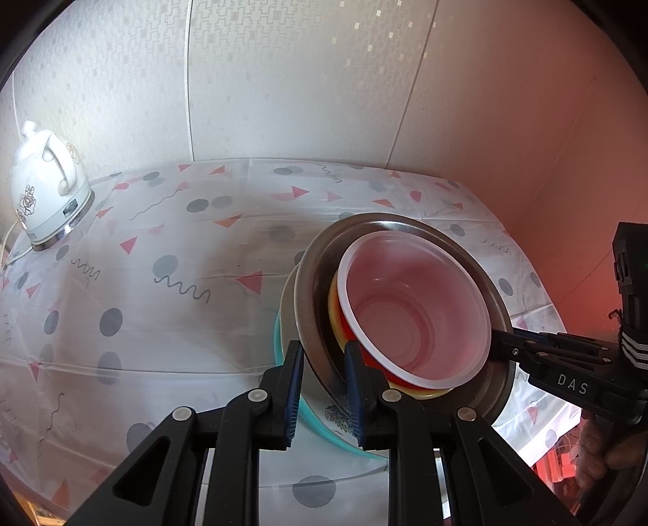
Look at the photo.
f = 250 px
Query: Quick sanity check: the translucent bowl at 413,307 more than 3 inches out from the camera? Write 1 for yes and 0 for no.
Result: 1
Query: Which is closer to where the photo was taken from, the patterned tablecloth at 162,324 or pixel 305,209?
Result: The patterned tablecloth at 162,324.
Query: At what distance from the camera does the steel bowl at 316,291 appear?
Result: 5.9 inches.
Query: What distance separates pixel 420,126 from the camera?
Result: 16.3 inches.
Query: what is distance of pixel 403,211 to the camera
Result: 13.8 inches.
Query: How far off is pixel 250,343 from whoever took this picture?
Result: 7.7 inches.
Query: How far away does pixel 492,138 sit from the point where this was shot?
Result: 17.6 inches.
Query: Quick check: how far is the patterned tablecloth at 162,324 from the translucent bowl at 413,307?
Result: 8.7 inches.
